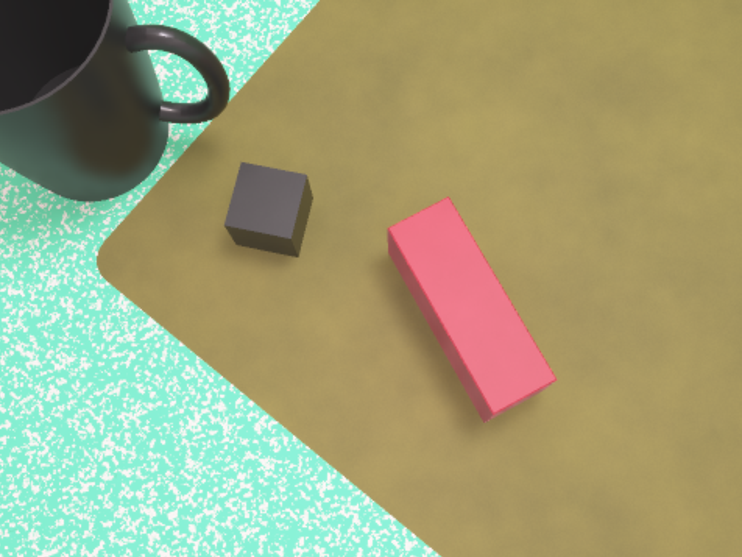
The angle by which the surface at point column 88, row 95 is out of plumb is 2°.
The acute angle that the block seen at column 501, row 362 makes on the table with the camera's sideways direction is 62°.
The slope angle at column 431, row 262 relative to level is 0°.
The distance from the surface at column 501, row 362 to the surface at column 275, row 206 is 122 mm.
